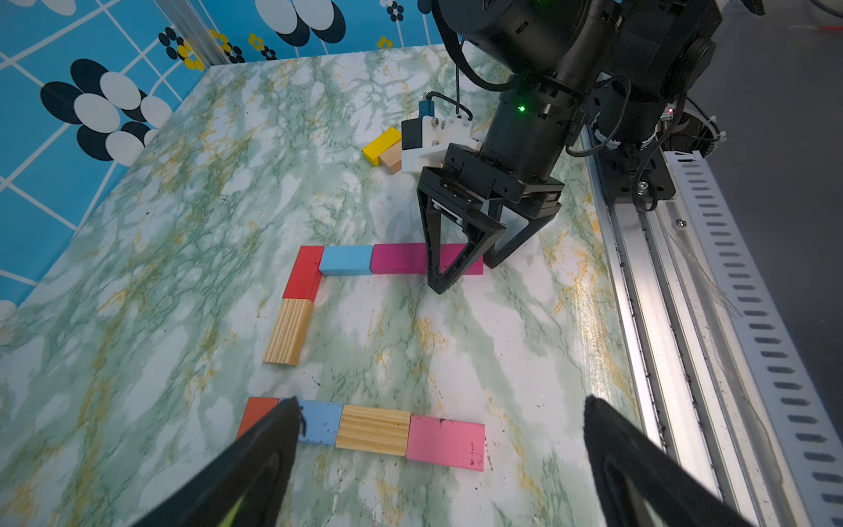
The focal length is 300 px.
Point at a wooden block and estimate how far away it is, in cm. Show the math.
Location: (373, 429)
Endpoints: (340, 425), (408, 434)
Apparent span = sqrt((408 - 340)^2 + (434 - 425)^2) = 69 px
True span ≈ 5.8 cm
Distance = focal length * true span / apparent span = 300 * 5.8 / 69 = 25.2 cm
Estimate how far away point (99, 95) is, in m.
0.484
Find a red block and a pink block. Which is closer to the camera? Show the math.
Red block: at (305, 277), depth ≈ 32.0 cm
Pink block: at (443, 442), depth ≈ 22.9 cm
Compare the depths: 22.9 < 32.0
Closer: pink block
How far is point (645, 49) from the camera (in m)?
0.265
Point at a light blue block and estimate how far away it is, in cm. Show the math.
Location: (347, 260)
Endpoints: (321, 260), (371, 260)
Apparent span = 371 - 321 = 50 px
True span ≈ 5.7 cm
Distance = focal length * true span / apparent span = 300 * 5.7 / 50 = 34.2 cm
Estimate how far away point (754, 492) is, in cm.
20.4
